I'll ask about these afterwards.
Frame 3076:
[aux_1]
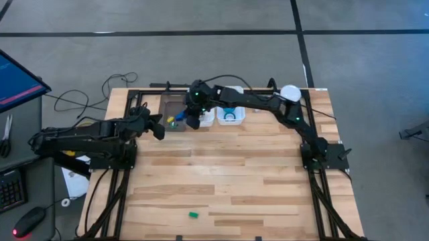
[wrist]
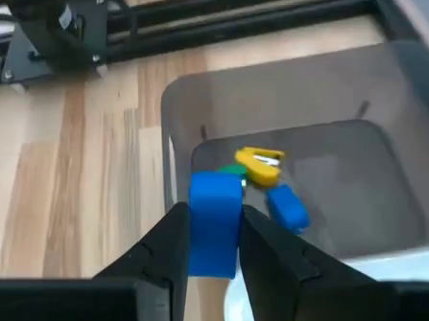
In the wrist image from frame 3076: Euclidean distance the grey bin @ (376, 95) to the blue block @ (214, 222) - 22.9 cm.
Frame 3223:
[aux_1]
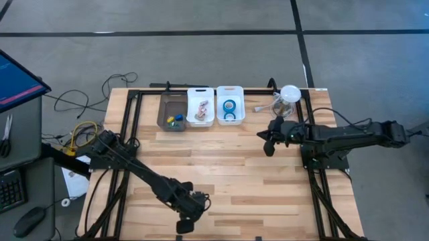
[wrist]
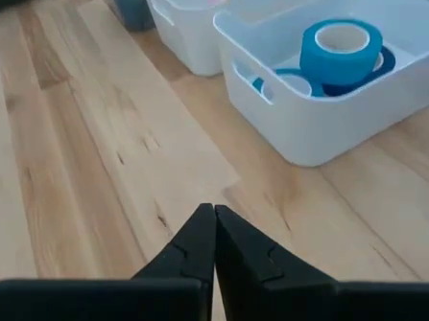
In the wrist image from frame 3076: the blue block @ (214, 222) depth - 10.5 cm.
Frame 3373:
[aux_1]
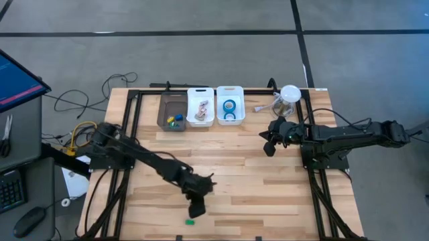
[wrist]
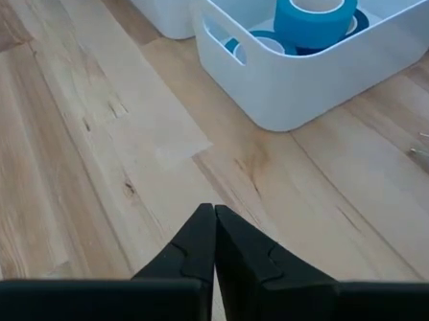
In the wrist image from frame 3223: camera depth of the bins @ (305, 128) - 22.1 cm.
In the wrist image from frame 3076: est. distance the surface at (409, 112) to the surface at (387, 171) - 4.9 cm.
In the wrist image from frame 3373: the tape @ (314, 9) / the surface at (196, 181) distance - 17.4 cm.
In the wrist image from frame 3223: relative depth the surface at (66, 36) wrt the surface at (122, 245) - 19.1 cm.
